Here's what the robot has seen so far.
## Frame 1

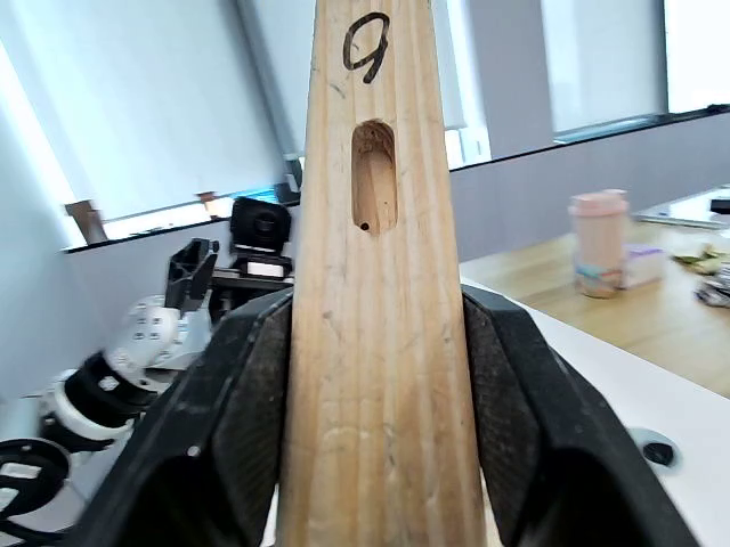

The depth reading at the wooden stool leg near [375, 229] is 92 mm.
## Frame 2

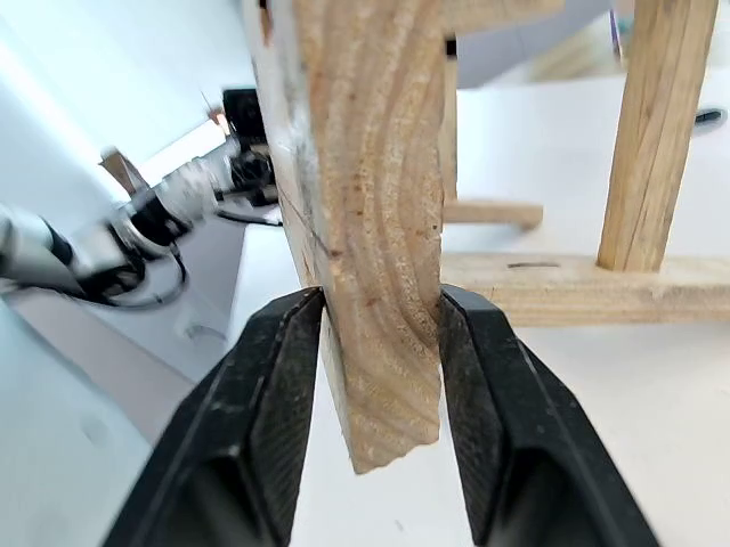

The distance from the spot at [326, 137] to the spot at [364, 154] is 9 mm.
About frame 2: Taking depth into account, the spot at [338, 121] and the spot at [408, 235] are 31 mm apart.
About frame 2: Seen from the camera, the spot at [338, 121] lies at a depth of 75 mm.
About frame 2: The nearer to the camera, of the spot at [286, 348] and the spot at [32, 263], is the spot at [286, 348].
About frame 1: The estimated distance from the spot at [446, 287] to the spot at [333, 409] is 38 mm.
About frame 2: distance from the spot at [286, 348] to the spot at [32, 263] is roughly 381 mm
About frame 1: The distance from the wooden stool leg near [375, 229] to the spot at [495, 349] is 44 mm.
